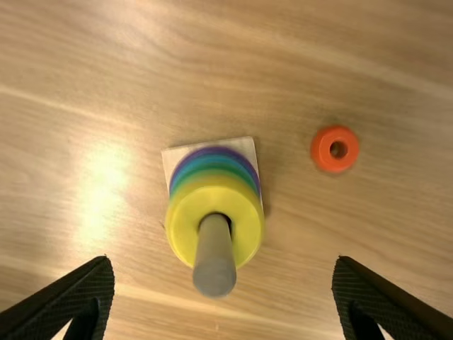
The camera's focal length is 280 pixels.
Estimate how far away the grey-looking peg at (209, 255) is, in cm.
9.8
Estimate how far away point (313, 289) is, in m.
0.288
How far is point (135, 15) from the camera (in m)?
0.248
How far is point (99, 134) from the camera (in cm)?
26.0
